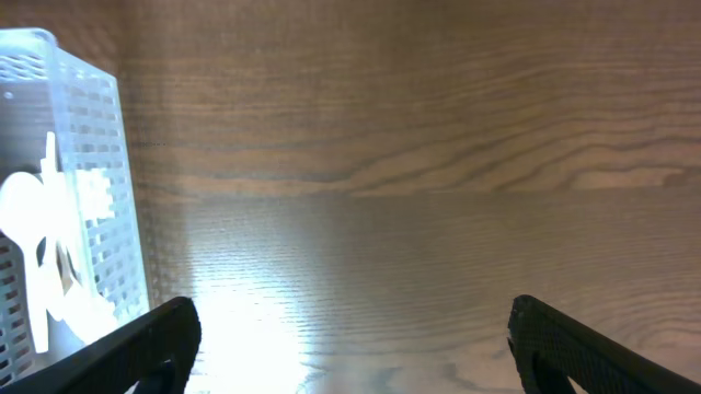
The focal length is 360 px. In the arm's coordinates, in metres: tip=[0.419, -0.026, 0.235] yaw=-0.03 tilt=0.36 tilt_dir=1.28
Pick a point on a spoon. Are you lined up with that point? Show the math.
Spoon: at (23, 197)
Spot straight below the gripper: (323, 210)
Offset right in the picture ≈ -0.262 m
Offset up in the picture ≈ 0.014 m
Picture right, in the arm's axes = (cos(yaw), sin(yaw)) = (cos(-0.03), sin(-0.03)) = (1.000, -0.030)
Picture up, in the arm's axes = (-sin(yaw), cos(yaw)) = (0.030, 1.000)
Move = offset right · picture right + offset up · picture up = -0.262 · (1.000, -0.030) + 0.014 · (0.030, 1.000) = (-0.262, 0.022) m
Target = tip + move = (0.419, -0.026) + (-0.262, 0.022) = (0.157, -0.004) m
Length of the move = √((-0.262)² + 0.022²) = 0.263 m
Lined up (within 0.02 m)? 0.263 ≥ 0.02, so no
